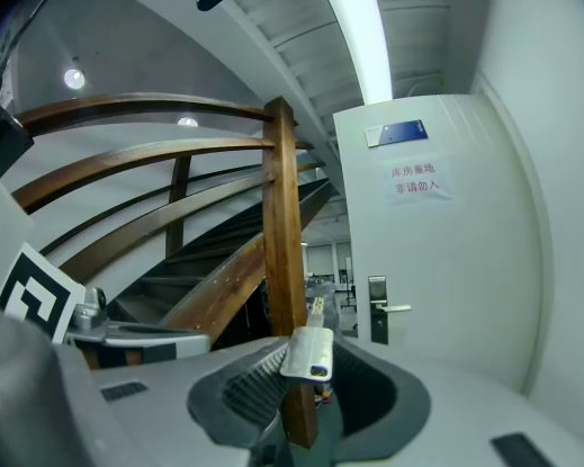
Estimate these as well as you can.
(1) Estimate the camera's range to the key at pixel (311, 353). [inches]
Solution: I'd say 3.3 in.
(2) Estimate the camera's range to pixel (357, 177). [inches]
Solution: I'd say 27.8 in.
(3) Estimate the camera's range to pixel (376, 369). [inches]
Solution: I'd say 2.1 in.
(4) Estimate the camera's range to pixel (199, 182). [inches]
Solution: I'd say 77.4 in.
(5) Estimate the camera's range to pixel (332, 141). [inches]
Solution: I'd say 58.2 in.
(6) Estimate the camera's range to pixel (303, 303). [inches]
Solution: I'd say 33.1 in.
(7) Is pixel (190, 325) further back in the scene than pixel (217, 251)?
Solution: no
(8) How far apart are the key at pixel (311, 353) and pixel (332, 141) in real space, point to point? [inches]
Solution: The distance is about 67.7 in.
